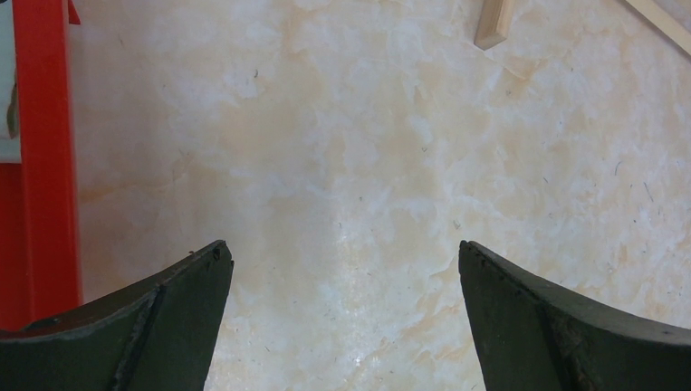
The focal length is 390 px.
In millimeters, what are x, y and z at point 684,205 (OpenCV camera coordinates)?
(373, 11, 427)

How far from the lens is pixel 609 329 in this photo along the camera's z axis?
0.068 metres

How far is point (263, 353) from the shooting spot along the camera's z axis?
0.764 ft

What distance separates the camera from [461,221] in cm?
29.9

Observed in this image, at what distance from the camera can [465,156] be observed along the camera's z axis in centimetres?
30.4

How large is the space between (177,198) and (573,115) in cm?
34.3

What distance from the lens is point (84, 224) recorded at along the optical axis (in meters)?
0.199

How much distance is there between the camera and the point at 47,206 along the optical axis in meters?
0.130

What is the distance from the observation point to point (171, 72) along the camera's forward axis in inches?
8.66

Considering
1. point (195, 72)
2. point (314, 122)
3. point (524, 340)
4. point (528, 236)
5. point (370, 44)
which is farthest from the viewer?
point (528, 236)

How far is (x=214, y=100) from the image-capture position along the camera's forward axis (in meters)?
0.229

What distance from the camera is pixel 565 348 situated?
77 mm

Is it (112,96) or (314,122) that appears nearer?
(112,96)

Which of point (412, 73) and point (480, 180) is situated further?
point (480, 180)

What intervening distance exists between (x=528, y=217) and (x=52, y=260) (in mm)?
321

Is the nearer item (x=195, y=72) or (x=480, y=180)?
(x=195, y=72)

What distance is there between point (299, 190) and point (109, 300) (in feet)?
0.532

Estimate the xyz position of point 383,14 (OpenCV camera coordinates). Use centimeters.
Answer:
(2.7, -12.9, 27.9)

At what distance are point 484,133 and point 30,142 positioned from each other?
285 millimetres

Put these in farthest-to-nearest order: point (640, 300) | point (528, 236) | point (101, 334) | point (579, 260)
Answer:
1. point (640, 300)
2. point (579, 260)
3. point (528, 236)
4. point (101, 334)

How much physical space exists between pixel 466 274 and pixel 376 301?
0.136 metres

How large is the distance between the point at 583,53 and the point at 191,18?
0.346 metres

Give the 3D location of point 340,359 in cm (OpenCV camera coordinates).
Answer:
(-0.3, 10.7, 25.3)
